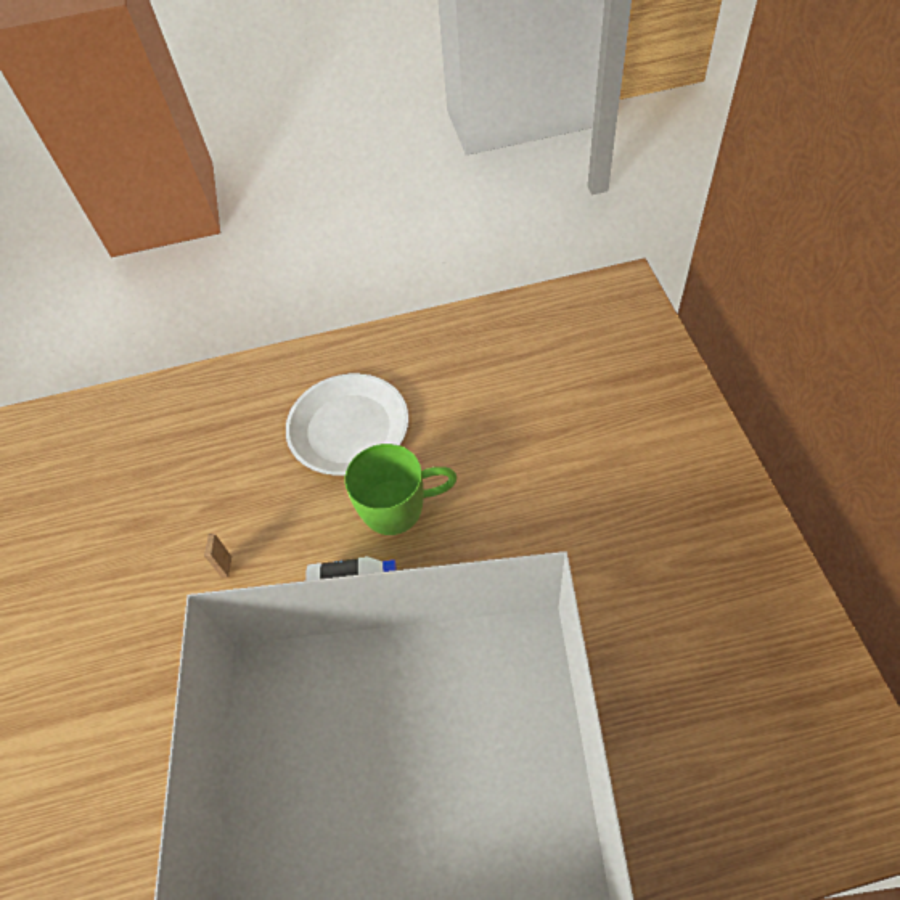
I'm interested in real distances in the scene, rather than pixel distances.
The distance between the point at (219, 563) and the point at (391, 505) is 208mm.
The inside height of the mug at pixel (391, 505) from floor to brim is 72mm.
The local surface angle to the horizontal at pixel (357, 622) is 89 deg.
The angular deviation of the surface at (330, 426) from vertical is 90 deg.
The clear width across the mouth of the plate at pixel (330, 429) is 150mm.
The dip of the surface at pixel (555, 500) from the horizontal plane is 0 deg.
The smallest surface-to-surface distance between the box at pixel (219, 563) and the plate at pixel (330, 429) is 139mm.
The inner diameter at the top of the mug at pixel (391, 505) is 85mm.
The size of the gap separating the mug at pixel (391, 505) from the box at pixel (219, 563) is 154mm.
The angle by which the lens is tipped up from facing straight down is 33 deg.
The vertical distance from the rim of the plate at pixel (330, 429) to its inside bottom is 13mm.
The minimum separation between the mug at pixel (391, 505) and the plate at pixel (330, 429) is 17mm.
